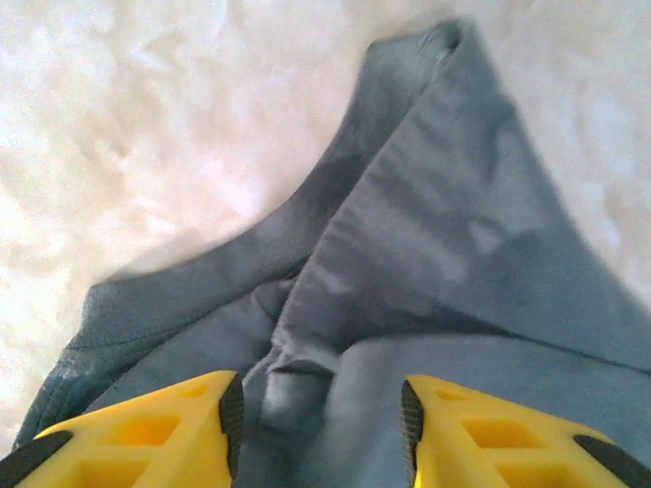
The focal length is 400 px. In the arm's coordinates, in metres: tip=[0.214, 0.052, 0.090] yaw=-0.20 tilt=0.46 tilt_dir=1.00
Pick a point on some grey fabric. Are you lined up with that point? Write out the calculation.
Grey fabric: pixel (425, 253)
Going straight down, the gripper lands at: (291, 325)
Gap right in the image ~ 0.058 m
Gap up in the image ~ 0.029 m
Image right, in the arm's axes = (cos(yaw), sin(yaw)) = (cos(-0.20), sin(-0.20)) = (0.980, -0.199)
Image up, in the arm's axes = (-sin(yaw), cos(yaw)) = (0.199, 0.980)
Move = gap right * image right + gap up * image up = 0.058 * (0.980, -0.199) + 0.029 * (0.199, 0.980) = (0.063, 0.017) m
New position = tip + move = (0.214, 0.052) + (0.063, 0.017) = (0.277, 0.069) m
Distance to move = sqrt(0.063**2 + 0.017**2) = 0.065 m
Lined up (within 0.02 m)? 0.065 >= 0.02, so no
